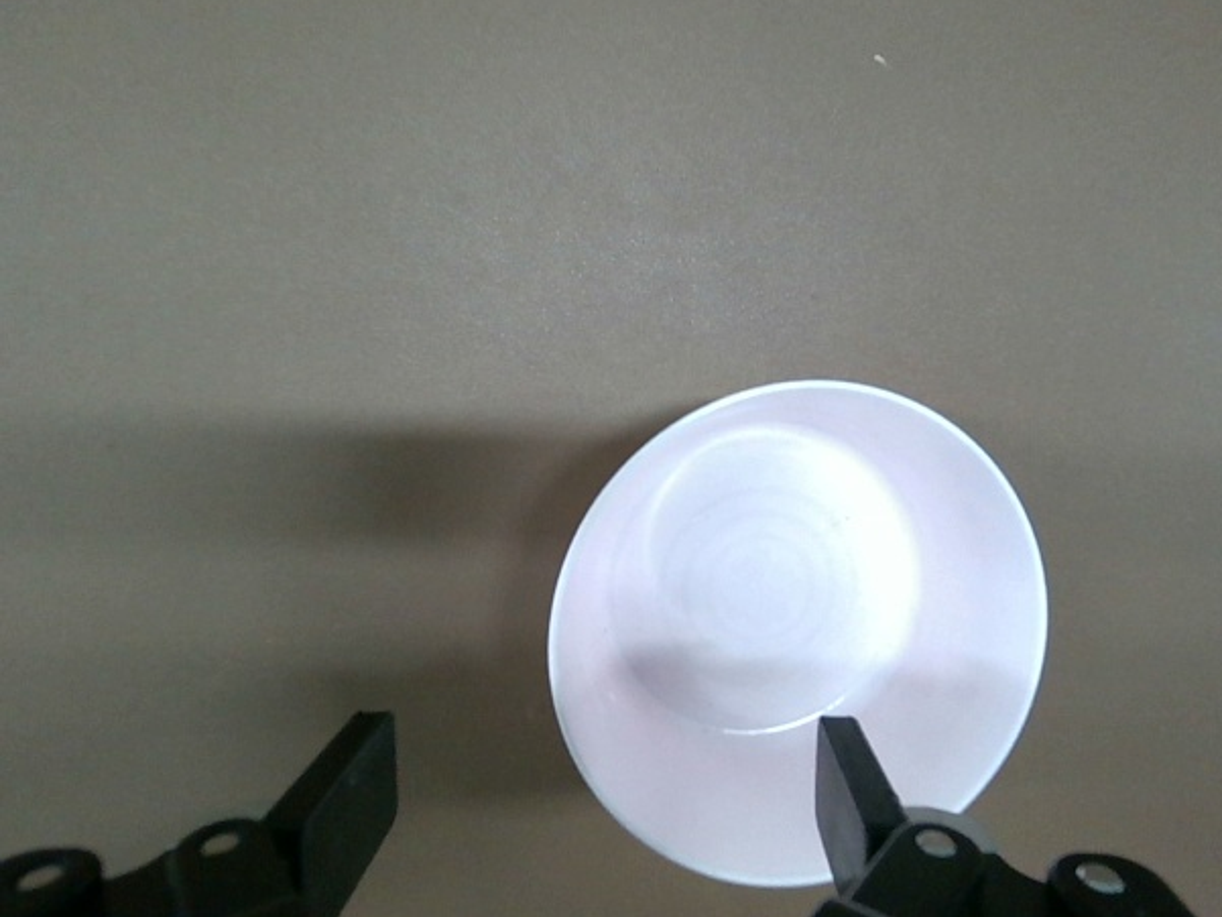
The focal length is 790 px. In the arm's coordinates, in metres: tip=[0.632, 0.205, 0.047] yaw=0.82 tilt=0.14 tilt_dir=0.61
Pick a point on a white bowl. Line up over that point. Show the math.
White bowl: at (810, 552)
Going straight down, the gripper lands at: (597, 674)
Offset right in the image: about 0.062 m
Offset up in the image: about 0.023 m
Image right, in the arm's axes = (cos(yaw), sin(yaw)) = (cos(0.82), sin(0.82)) = (0.682, 0.731)
Image up, in the arm's axes = (-sin(yaw), cos(yaw)) = (-0.731, 0.682)
Move = offset right * image right + offset up * image up = 0.062 * (0.682, 0.731) + 0.023 * (-0.731, 0.682) = (0.025, 0.061) m
New position = tip + move = (0.632, 0.205) + (0.025, 0.061) = (0.657, 0.266) m
Distance to move = sqrt(0.025^2 + 0.061^2) = 0.066 m
Already lined up (within 0.02 m)? 0.066 >= 0.02, so no
